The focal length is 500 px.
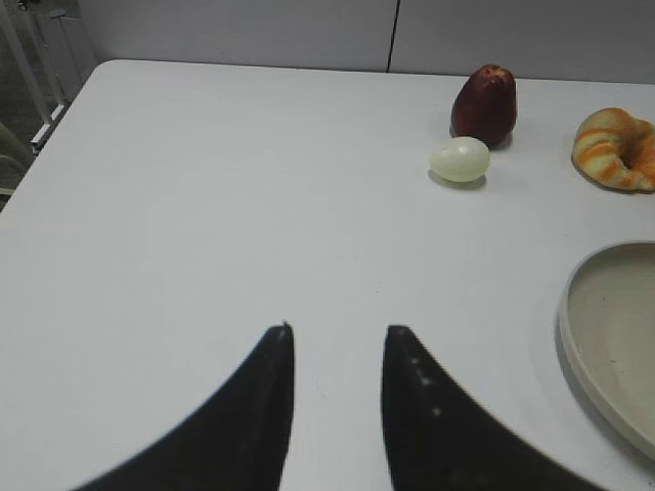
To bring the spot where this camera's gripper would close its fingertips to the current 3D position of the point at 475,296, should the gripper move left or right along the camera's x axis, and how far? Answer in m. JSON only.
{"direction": "right", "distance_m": 0.117}

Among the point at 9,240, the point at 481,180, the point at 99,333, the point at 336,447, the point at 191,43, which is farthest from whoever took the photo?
the point at 191,43

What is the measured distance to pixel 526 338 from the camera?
383mm

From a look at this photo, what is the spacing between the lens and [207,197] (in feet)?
1.56

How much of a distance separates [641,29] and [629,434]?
1.733ft

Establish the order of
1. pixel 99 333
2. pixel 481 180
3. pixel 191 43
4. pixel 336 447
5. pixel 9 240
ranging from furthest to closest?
1. pixel 191 43
2. pixel 481 180
3. pixel 9 240
4. pixel 99 333
5. pixel 336 447

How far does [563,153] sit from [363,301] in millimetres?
305

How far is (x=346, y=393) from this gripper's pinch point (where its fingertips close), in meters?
0.24

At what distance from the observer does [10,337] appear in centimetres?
37.2

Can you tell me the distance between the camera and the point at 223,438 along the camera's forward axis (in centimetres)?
7.2

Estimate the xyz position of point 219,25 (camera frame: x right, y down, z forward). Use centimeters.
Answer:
(-13.3, -25.1, 62.5)

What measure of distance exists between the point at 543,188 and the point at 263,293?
11.88 inches

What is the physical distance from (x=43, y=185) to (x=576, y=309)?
0.48 metres

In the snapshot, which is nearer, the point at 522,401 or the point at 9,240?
the point at 522,401

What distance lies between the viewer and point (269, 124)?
0.57 metres

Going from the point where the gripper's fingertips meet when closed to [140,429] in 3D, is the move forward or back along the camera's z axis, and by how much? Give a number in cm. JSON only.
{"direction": "forward", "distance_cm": 20.8}

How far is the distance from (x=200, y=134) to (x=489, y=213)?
0.31m

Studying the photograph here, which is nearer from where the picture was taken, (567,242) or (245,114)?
(567,242)

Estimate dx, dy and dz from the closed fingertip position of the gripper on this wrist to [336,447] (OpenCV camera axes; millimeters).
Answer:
(3, 104, 202)

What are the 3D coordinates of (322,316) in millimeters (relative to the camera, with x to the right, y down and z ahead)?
(-4, 68, 387)

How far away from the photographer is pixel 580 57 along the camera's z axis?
65.5cm

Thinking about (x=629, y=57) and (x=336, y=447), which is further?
(x=629, y=57)

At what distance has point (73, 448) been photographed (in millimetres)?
320

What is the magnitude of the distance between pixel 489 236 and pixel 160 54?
475 millimetres

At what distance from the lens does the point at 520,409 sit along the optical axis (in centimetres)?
34.4

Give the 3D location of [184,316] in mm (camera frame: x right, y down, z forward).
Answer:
(-109, 67, 385)

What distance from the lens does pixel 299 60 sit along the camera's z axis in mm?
661
